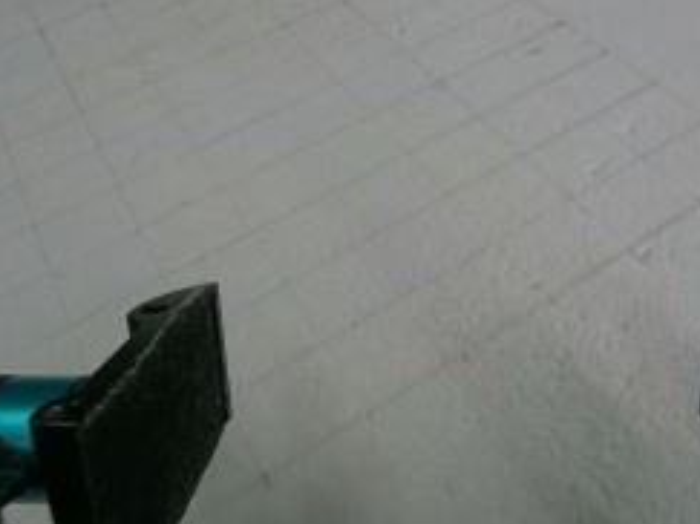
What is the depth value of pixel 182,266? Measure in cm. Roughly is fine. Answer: Looks like 16 centimeters.
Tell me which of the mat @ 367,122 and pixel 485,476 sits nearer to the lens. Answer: Pixel 485,476, it seems.
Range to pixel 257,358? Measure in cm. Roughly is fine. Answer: Somewhere near 14 centimeters.
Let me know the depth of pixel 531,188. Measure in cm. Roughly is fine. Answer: Approximately 16 centimeters.
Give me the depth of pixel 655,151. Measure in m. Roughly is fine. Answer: 0.16 meters or so.
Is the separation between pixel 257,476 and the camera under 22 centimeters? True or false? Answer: true
